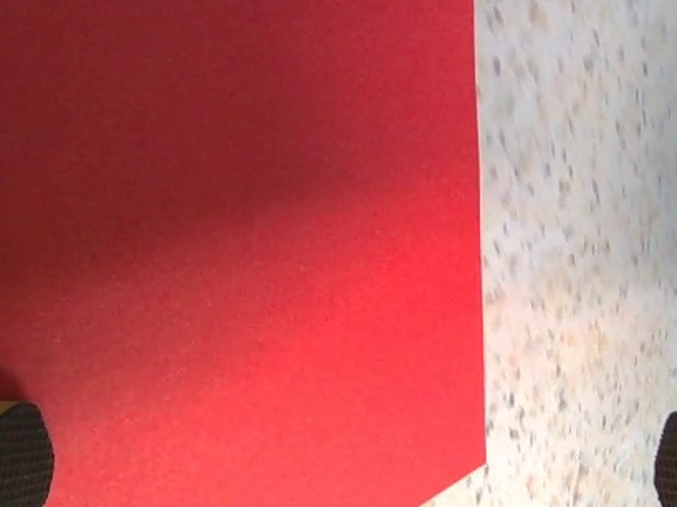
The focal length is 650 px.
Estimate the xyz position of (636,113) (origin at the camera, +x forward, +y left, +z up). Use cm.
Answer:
(17.7, -8.4, 3.9)

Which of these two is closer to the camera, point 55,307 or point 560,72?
point 55,307

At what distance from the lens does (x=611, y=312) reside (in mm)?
191

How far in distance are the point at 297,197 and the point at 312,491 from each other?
0.06 meters

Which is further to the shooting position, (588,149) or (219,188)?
(588,149)

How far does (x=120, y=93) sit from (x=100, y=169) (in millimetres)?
11

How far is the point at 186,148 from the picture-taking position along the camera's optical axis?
100mm

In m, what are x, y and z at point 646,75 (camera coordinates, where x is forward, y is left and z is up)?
(0.176, -0.086, 0.050)

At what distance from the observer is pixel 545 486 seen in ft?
0.61

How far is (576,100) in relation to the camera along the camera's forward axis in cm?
15.9

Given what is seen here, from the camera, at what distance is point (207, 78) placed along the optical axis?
100mm

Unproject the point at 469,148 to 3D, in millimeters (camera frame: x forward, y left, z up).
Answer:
(140, -29, 23)

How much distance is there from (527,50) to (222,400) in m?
0.10

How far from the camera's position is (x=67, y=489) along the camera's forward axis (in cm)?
10.2

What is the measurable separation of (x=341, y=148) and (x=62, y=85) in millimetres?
50

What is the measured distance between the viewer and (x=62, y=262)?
0.09 meters

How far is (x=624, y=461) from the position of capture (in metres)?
0.21

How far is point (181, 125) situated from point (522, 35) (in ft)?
0.28

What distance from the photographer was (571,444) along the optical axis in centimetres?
19.2

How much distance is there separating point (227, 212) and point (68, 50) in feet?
0.12

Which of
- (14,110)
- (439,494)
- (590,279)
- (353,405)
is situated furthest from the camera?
(590,279)

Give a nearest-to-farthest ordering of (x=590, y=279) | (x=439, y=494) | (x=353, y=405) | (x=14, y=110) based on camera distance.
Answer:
(x=14, y=110), (x=353, y=405), (x=439, y=494), (x=590, y=279)

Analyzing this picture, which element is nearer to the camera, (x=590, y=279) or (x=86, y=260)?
(x=86, y=260)
